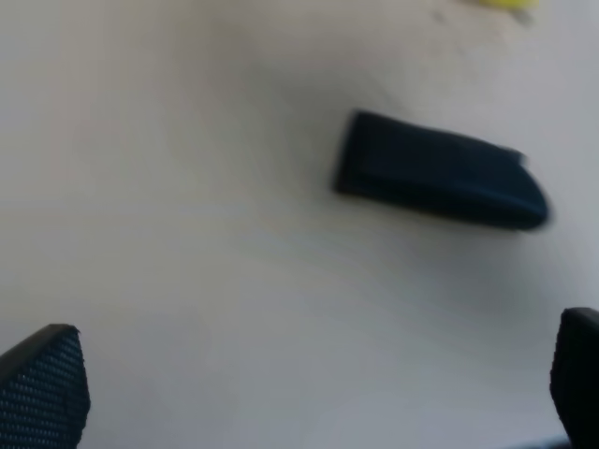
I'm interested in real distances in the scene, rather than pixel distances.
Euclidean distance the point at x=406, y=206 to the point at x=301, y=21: 16.6 centimeters
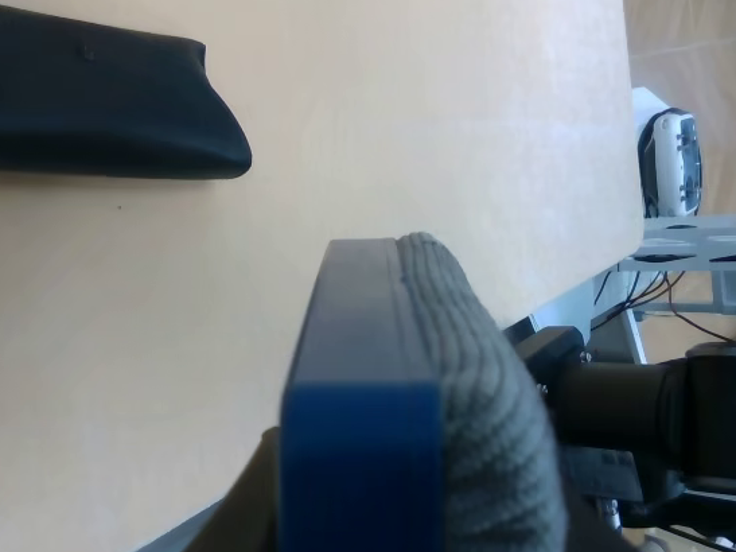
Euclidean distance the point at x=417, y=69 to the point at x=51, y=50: 28.5 centimeters
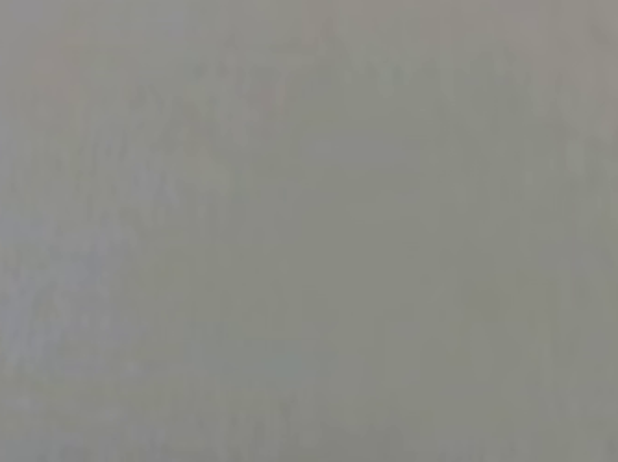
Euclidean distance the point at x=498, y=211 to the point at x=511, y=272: 2.8 centimeters
